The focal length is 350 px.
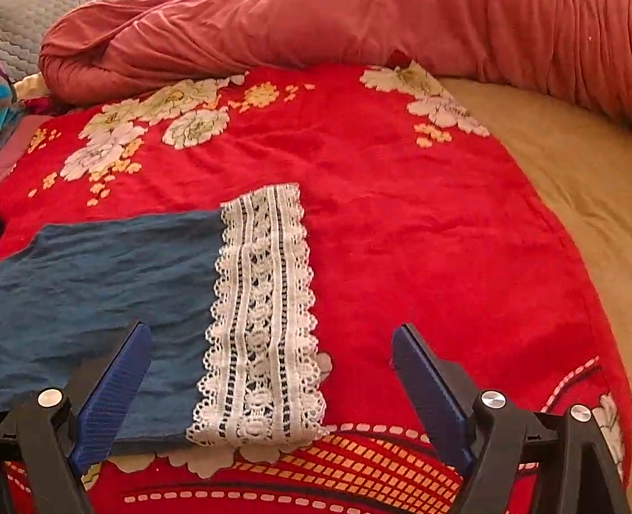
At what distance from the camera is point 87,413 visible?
6.3 cm

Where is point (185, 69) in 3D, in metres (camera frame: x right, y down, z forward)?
(-0.257, -0.382, 0.598)

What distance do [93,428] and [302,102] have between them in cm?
49.2

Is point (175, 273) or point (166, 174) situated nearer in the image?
point (175, 273)

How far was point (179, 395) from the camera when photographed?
17.9 cm

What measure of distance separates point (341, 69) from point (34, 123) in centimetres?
75.9

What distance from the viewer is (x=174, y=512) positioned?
136mm

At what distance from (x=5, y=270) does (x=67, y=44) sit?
71.9 centimetres

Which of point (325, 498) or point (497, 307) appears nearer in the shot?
point (325, 498)

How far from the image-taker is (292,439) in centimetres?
15.3

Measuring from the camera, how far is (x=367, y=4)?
0.507 metres

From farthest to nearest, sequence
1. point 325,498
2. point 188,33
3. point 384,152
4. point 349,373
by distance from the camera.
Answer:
point 188,33 → point 384,152 → point 349,373 → point 325,498

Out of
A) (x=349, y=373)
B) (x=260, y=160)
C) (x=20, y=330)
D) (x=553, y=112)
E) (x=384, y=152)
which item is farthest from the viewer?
(x=553, y=112)

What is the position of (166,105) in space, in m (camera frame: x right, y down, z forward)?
(-0.266, -0.274, 0.542)

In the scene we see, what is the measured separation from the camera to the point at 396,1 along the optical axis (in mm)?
494

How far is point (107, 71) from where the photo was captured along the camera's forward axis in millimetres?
645

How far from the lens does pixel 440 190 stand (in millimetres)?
290

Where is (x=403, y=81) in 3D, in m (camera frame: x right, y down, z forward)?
(0.149, -0.278, 0.497)

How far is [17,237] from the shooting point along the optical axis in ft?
1.087

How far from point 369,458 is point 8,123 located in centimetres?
96.3

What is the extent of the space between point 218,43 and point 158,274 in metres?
0.530

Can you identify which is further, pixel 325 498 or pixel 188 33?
pixel 188 33

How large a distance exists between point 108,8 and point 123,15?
0.167ft
